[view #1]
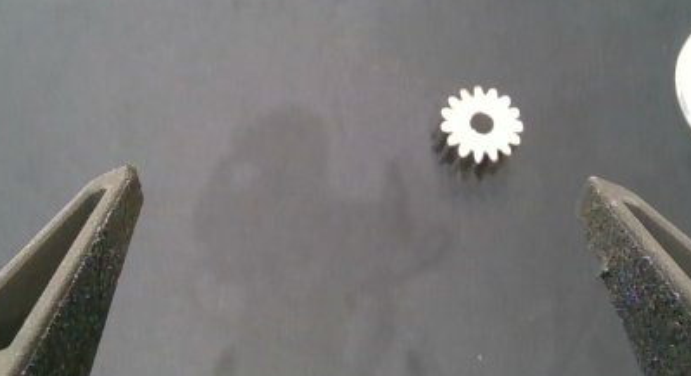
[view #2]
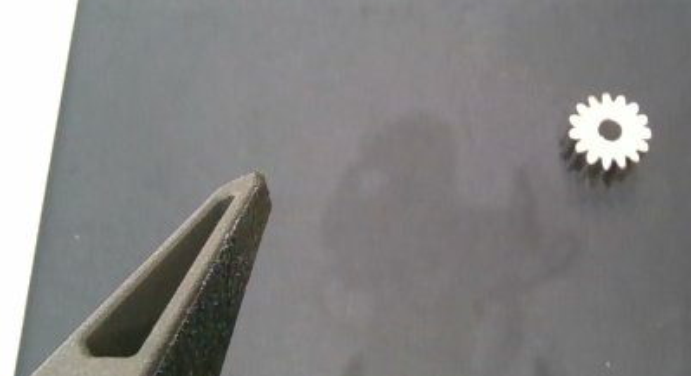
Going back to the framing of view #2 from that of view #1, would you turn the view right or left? left
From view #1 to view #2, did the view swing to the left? yes
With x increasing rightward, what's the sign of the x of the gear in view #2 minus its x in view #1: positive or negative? positive
